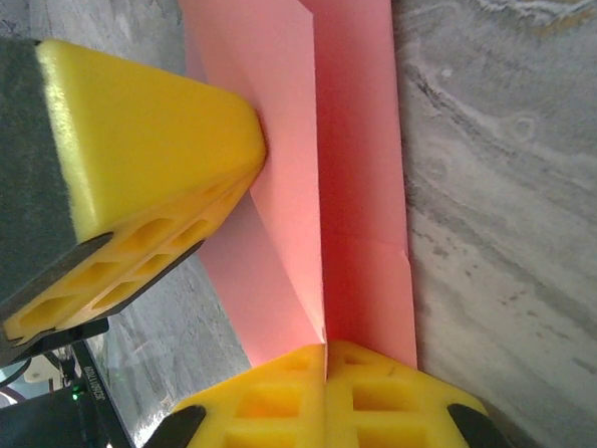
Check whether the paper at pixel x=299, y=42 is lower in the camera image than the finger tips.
no

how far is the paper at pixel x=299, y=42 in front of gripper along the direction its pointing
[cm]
2.6

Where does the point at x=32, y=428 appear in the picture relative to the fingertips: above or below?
below

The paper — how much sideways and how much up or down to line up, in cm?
left: 0.6, then up: 6.9

